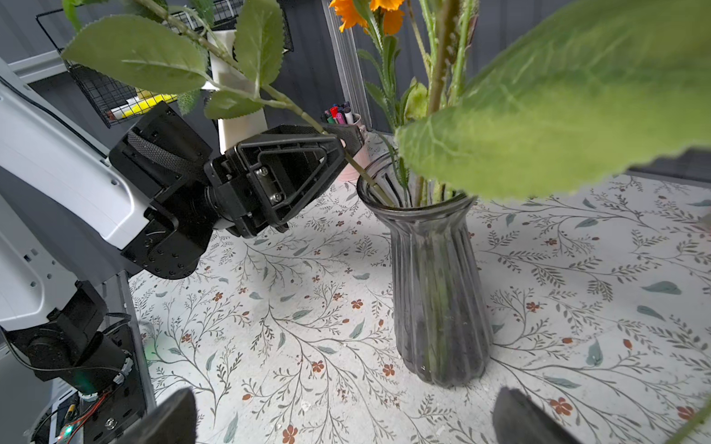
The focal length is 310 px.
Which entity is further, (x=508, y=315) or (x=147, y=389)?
(x=147, y=389)

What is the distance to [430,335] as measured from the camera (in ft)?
0.92

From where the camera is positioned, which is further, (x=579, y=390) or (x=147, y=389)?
(x=147, y=389)

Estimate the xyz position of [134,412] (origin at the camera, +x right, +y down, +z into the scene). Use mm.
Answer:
(-280, 226, 378)

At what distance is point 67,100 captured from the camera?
0.56 metres

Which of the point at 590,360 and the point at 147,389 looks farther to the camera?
the point at 147,389

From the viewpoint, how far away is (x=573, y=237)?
1.404 feet

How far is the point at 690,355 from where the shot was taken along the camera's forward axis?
0.934 ft

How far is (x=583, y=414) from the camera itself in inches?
10.63

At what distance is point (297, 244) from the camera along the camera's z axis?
0.58 meters

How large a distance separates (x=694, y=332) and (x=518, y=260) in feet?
0.55

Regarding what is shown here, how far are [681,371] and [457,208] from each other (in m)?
0.27

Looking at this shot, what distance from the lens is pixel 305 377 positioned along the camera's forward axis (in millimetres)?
365

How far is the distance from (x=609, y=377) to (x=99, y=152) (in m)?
0.52

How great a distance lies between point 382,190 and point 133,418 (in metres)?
0.42

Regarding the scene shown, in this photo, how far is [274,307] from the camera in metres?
0.47

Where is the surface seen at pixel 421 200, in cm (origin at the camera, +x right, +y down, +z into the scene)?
(5.6, -1.8, 26.8)
